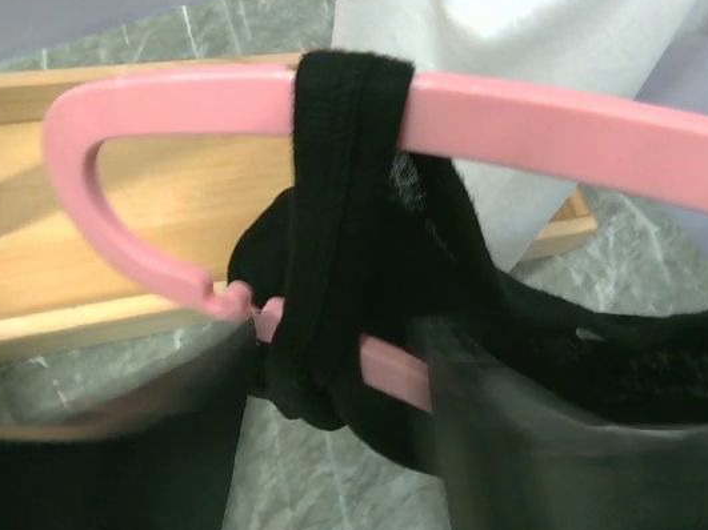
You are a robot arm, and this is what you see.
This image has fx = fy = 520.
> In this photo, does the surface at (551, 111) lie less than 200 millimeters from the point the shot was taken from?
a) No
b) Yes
b
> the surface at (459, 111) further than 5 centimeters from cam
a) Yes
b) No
a
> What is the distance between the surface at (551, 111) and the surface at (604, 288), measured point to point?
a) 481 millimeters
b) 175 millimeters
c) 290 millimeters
a
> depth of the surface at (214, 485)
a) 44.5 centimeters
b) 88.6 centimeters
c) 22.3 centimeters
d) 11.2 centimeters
d
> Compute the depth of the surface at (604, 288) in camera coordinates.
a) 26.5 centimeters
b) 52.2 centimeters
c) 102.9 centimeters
b
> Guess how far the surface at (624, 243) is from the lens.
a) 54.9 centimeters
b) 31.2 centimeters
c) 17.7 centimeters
a
